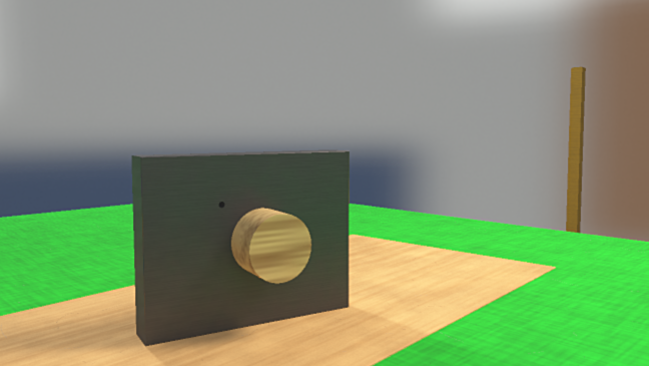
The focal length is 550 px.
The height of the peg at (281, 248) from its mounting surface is 27 mm.
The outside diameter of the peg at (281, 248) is 42 mm.
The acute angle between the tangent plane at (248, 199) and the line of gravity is 0°.
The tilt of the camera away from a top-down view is 84°.
